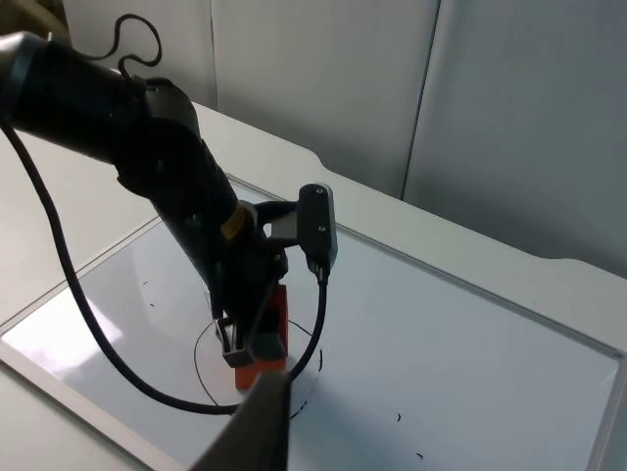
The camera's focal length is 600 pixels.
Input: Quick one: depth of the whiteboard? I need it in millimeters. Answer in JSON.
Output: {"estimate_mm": 626}
